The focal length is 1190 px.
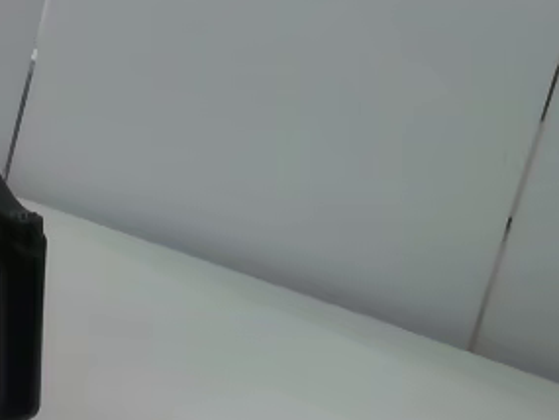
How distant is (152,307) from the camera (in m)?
0.765

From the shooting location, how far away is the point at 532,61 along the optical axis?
858mm

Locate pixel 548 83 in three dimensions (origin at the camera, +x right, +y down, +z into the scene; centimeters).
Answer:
(19.3, -9.1, 86.0)

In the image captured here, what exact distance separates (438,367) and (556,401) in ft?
0.265

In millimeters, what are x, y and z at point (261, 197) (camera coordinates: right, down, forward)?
(-13, -10, 909)

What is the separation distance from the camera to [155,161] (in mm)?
918

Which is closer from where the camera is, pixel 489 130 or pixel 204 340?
pixel 204 340

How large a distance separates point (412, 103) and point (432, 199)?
2.88 inches

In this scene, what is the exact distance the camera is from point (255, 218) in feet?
2.996

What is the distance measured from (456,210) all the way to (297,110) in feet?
0.457

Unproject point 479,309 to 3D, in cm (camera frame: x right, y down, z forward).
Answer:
(14.9, 7.4, 90.0)

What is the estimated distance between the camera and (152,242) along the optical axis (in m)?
0.930

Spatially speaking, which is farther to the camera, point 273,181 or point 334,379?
point 273,181

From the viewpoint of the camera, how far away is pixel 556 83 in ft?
2.817

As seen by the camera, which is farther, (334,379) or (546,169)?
(546,169)

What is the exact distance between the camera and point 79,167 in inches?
36.59

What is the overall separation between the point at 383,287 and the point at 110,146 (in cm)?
23.6

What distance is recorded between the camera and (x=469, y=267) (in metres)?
0.894

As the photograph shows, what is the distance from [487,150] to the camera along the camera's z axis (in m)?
0.875

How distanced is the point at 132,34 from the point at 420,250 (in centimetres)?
27.2

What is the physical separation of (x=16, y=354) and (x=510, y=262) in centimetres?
47.9
